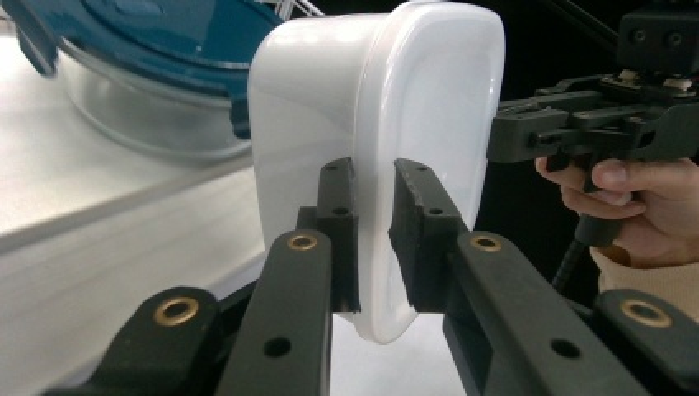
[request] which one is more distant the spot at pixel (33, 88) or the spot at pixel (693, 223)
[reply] the spot at pixel (33, 88)
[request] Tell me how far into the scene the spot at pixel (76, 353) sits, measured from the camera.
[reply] approximately 28.7 cm
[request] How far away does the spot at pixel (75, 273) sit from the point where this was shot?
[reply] approximately 32.4 cm
